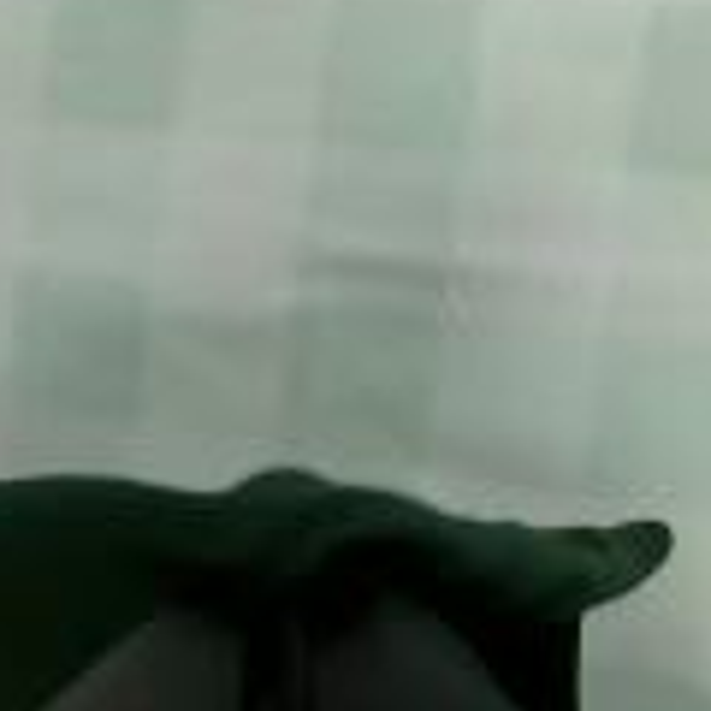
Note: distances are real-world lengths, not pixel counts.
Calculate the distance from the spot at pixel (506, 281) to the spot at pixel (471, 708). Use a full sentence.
The actual distance between the spot at pixel (506, 281) and the spot at pixel (471, 708) is close to 19.8 centimeters.
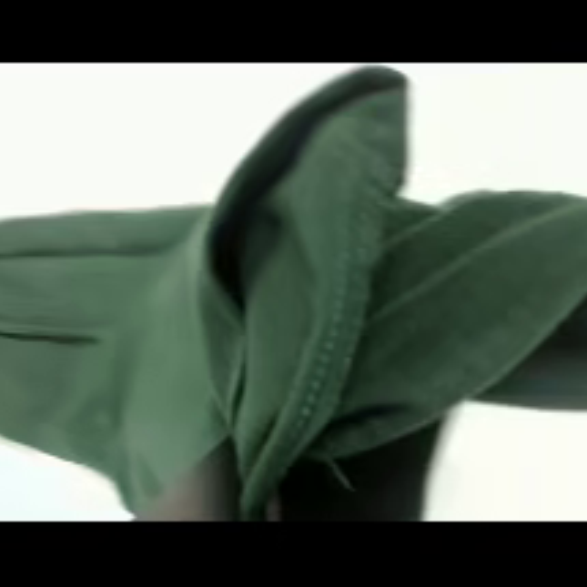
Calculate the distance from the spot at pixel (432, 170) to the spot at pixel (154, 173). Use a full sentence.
The actual distance between the spot at pixel (432, 170) and the spot at pixel (154, 173) is close to 15.1 centimeters.
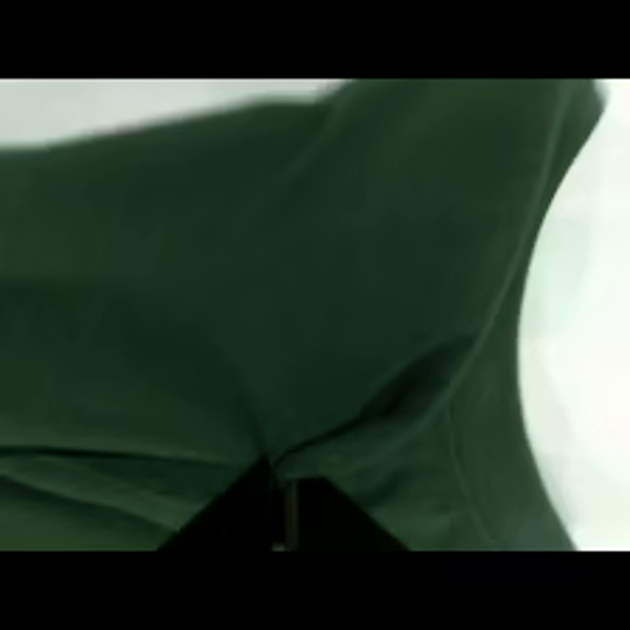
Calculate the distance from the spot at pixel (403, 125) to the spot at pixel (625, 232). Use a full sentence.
The actual distance between the spot at pixel (403, 125) and the spot at pixel (625, 232) is close to 7.3 centimeters.
